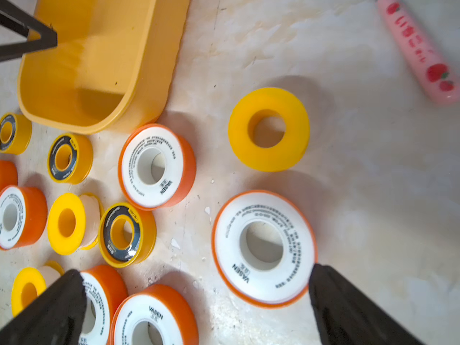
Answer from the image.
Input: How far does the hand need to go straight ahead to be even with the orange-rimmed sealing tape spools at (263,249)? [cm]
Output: 7.4 cm
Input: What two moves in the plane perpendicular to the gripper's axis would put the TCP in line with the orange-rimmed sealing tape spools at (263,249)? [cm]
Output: right by 5.0 cm and down by 6.7 cm
